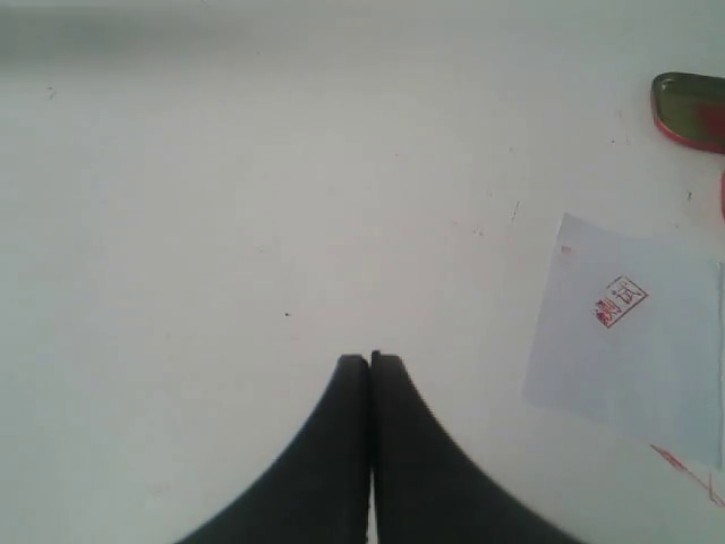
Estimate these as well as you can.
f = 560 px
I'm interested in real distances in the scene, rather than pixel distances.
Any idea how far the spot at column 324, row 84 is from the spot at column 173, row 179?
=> around 15.1 cm
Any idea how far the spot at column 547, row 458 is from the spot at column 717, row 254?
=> around 19.3 cm
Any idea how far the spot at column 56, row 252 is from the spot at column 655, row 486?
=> around 36.8 cm
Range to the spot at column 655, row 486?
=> around 28.3 cm
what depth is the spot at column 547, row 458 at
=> around 28.9 cm
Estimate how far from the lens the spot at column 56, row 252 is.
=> around 35.7 cm
